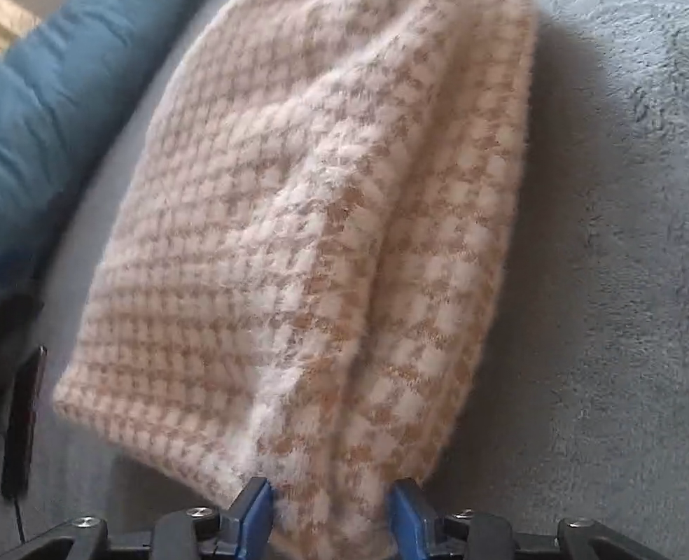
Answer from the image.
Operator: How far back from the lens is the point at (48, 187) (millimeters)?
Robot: about 573 mm
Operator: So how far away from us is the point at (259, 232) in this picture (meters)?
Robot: about 0.160 m
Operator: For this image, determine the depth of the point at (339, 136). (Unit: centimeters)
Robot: about 16.7 cm
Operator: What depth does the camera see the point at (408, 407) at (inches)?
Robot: about 5.3 in
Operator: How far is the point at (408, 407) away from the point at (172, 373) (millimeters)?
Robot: about 85 mm
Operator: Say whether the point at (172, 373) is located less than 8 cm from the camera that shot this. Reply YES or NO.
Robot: NO
